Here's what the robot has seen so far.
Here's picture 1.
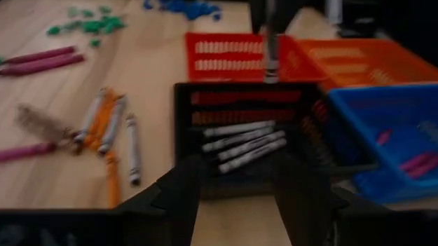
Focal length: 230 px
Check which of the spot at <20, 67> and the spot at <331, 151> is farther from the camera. spot at <20, 67>
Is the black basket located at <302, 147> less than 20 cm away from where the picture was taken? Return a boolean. false
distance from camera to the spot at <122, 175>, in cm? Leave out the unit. 20.7
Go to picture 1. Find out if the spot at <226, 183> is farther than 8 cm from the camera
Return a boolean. true
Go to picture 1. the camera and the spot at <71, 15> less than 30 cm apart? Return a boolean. false
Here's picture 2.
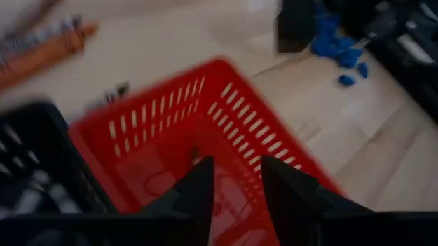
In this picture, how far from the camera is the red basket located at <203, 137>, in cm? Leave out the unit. 19.3
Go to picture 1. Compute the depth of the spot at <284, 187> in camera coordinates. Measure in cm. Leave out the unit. 8.9
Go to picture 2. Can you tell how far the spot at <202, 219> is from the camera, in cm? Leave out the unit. 6.2
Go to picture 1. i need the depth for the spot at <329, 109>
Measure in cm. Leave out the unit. 22.2
